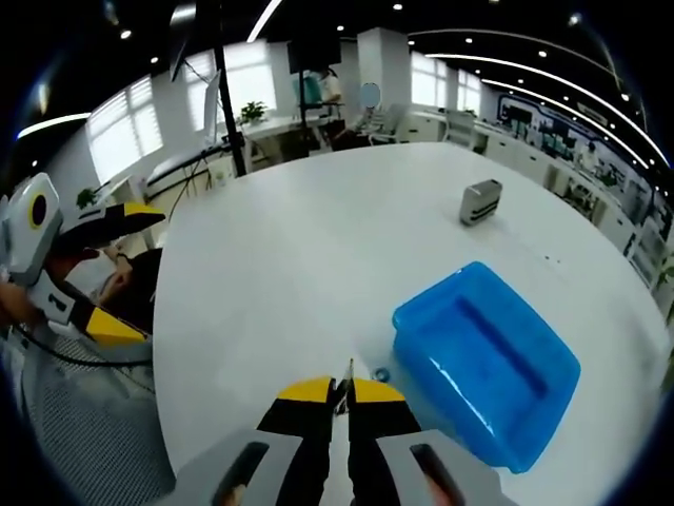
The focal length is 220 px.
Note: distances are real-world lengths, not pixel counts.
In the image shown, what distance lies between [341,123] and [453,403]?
2628 millimetres

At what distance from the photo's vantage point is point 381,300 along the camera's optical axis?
0.236 meters

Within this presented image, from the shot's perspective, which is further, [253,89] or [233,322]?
[253,89]

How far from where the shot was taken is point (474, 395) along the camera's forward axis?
0.488 ft

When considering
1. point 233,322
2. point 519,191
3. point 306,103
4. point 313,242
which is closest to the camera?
point 233,322

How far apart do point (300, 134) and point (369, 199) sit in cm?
212.5

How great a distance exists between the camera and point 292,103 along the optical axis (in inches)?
130.37

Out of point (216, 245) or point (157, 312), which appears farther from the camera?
point (216, 245)

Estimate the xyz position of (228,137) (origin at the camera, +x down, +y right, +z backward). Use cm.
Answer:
(-48.1, -40.2, -62.4)

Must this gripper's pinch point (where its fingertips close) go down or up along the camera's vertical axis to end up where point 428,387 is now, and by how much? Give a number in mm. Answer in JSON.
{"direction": "down", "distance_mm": 32}

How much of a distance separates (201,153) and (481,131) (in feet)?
9.318

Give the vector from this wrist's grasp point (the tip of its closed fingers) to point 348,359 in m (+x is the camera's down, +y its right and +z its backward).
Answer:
(0.018, 0.004, -0.064)

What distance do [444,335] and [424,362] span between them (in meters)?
0.068

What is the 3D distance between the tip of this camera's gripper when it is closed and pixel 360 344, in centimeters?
7.7

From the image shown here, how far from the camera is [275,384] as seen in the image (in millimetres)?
174

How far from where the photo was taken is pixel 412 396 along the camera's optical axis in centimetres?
16.0

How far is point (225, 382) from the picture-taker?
17.2cm

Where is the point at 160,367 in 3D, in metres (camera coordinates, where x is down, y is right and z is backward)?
(0.109, -0.204, -0.175)

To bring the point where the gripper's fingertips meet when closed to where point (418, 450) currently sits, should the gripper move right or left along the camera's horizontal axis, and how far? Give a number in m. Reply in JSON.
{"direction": "right", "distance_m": 0.020}

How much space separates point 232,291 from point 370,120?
222.5 centimetres

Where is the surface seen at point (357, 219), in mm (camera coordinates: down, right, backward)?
(-83, 29, -355)

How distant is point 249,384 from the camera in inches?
6.79

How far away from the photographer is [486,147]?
2002 mm

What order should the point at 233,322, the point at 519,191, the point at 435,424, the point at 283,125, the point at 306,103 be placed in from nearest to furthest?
1. the point at 435,424
2. the point at 233,322
3. the point at 519,191
4. the point at 306,103
5. the point at 283,125

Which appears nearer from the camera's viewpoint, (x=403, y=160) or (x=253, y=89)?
(x=403, y=160)

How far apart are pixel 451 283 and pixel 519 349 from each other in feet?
0.359

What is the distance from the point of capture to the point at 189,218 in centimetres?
41.8
